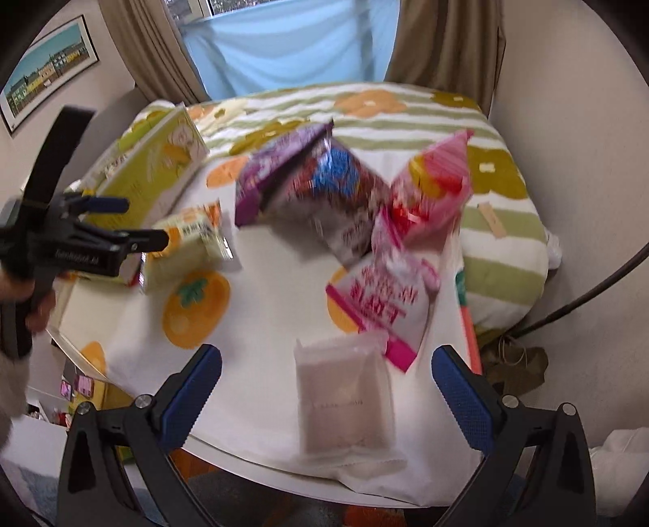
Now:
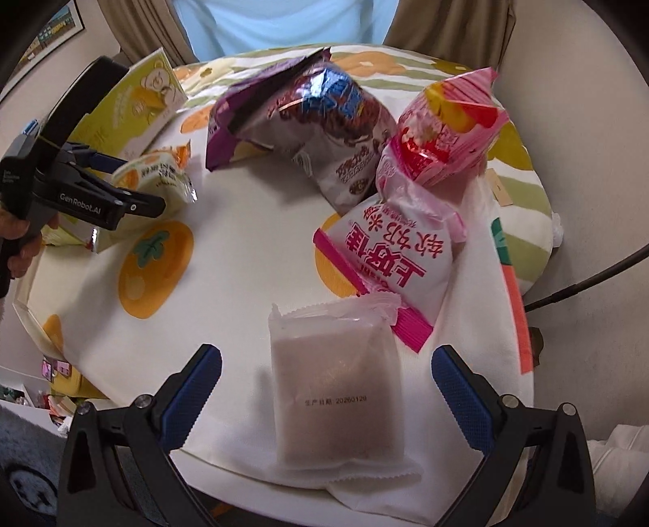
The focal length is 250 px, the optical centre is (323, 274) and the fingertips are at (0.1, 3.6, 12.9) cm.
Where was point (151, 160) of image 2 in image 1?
[189, 219]
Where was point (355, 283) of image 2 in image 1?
[357, 323]
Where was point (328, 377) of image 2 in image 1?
[336, 389]
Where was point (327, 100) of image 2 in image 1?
[331, 186]
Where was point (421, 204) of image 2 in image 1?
[401, 265]
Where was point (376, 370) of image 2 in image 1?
[370, 384]
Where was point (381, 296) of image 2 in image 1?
[375, 332]
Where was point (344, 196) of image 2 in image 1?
[348, 256]
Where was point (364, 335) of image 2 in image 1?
[362, 360]
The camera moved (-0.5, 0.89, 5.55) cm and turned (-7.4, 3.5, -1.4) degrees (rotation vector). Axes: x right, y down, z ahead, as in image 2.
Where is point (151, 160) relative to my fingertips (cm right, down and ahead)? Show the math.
In image 1: (189, 219)
Lens distortion: too large to triangulate
Estimated depth ≈ 17.2 cm
Right of the camera ≈ -16.0 cm
Down from the camera ≈ -10.6 cm
From the fingertips = (right, down, depth) - fingertips = (-16.0, -10.6, 17.2) - (0.1, 3.6, 12.9) = (-16.1, -14.2, 4.3) cm
Between the fingers? no
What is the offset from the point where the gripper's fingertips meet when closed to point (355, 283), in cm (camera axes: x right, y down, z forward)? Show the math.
In image 1: (357, 323)
Lens distortion: small
With the camera's turn undone = (357, 323) rotated by (7.4, -3.5, 1.4) degrees = (340, 291)
Disparity in x = 340 - 355 = -15 px
Pixels from centre = 340 - 323 = 17 px
Depth = (focal length × move right - pixels from centre × move ahead) / disparity = (250 × (-0.5) - 17 × 5.55) / (-15) = (-125 - 94.35) / (-15) = -219.35 / (-15) = 14.6 cm
Right of the camera = (x - centre x) × depth / focal length = (355 - 323) × 14.6 / 250 = 1.9 cm
Down from the camera = (y - centre y) × depth / focal length = (283 - 274) × 14.6 / 250 = 0.5 cm
From the fingertips = (right, down, depth) - fingertips = (1.9, 0.5, 14.6) - (0.1, 3.6, 12.9) = (1.8, -3.1, 1.7) cm
Between the fingers? no
